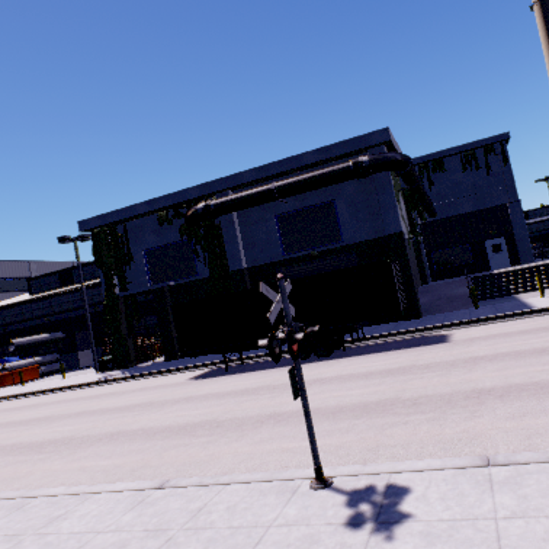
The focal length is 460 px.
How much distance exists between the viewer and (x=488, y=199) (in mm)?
51067

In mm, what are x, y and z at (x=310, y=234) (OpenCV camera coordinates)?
(2248, -2467, 28112)

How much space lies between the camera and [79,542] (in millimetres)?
6309

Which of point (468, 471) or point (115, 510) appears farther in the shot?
point (115, 510)

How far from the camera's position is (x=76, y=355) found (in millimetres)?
46932

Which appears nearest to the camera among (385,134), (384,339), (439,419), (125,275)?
(439,419)

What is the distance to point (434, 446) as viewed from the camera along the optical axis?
746cm

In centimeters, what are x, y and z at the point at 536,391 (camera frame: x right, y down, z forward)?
(531, 235, 909)

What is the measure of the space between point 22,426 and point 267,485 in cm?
1572

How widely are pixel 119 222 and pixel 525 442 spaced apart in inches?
1196

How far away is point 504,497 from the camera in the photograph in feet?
16.1

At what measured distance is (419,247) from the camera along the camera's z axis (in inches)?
1362

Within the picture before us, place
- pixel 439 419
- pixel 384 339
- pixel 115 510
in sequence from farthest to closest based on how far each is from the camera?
pixel 384 339
pixel 439 419
pixel 115 510

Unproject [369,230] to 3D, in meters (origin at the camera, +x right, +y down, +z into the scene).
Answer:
(5.59, -2.60, 26.58)

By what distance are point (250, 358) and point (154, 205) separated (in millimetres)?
12766

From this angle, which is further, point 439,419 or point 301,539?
point 439,419

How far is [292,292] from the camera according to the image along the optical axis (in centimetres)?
2079

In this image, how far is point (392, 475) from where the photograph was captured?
6.11 m

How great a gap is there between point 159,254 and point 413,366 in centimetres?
2221

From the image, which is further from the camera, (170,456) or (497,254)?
(497,254)

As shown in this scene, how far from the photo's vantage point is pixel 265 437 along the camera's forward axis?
10072mm

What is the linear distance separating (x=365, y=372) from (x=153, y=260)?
2128 cm

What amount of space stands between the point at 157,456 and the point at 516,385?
796 centimetres
